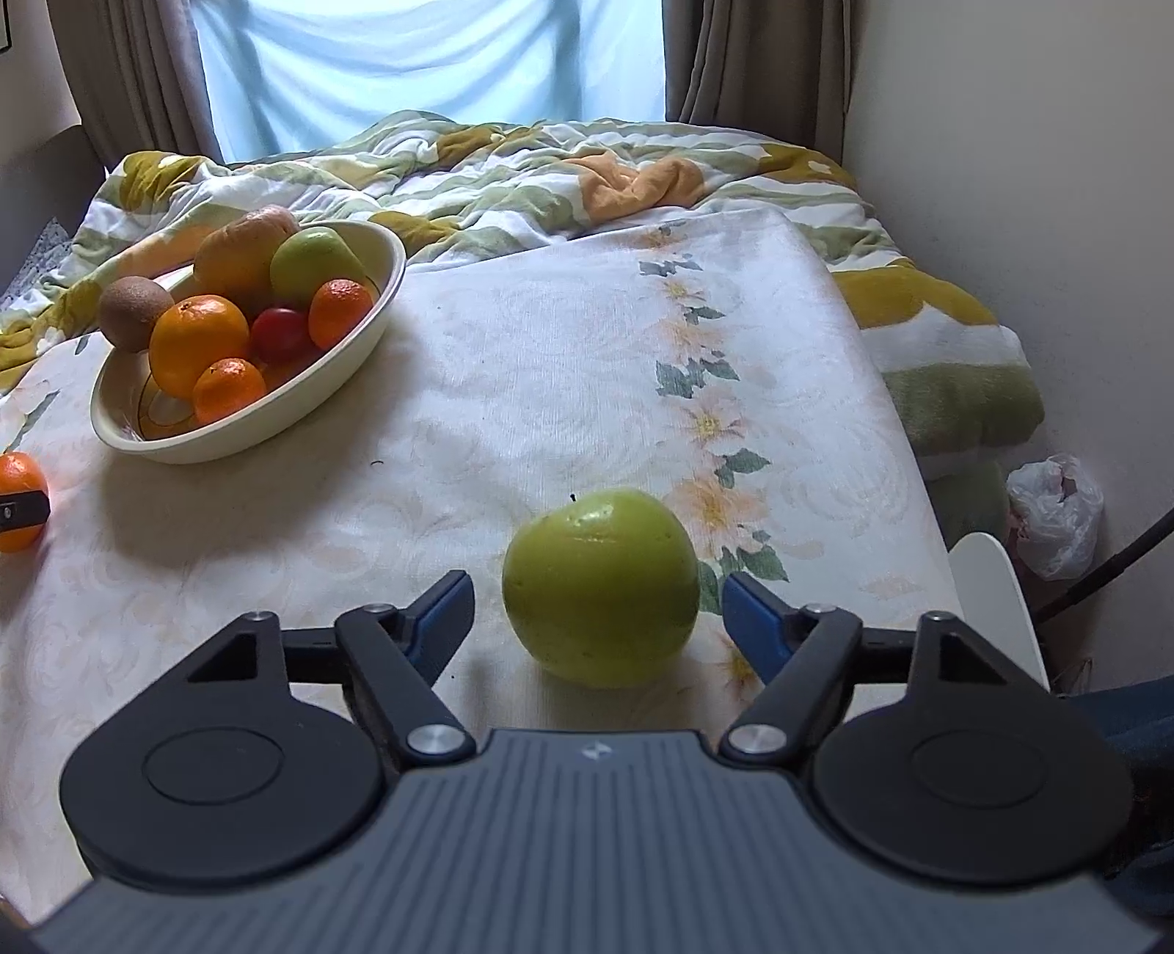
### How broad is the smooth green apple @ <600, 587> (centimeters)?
4.6 centimeters

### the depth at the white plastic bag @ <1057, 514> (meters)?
0.455 meters

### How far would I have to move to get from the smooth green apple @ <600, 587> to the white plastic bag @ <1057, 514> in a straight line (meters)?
0.633 meters

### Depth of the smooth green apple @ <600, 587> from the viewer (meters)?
0.112 meters

